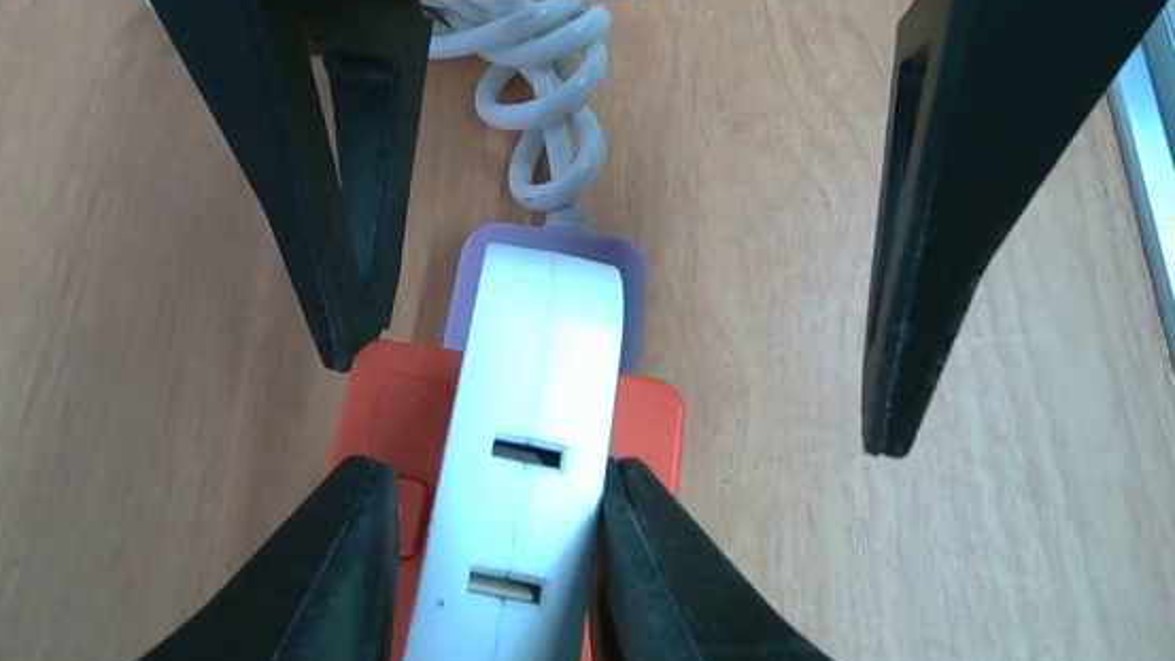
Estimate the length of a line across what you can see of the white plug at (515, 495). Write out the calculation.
True span ≈ 1.6 cm
Opposite edges: (438, 481), (597, 511)
Span in the image = √((597 - 438)² + (511 - 481)²) = 162 px
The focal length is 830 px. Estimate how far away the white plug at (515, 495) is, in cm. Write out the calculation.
Distance from the camera = focal length × true span / span in the image = 830 × 1.6 / 162 = 8.2 cm
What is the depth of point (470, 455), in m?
0.082
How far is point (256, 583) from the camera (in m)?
0.065
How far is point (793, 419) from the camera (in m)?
0.221
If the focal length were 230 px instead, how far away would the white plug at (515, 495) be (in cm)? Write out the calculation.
Distance from the camera = focal length × true span / span in the image = 230 × 1.6 / 162 = 2.3 cm
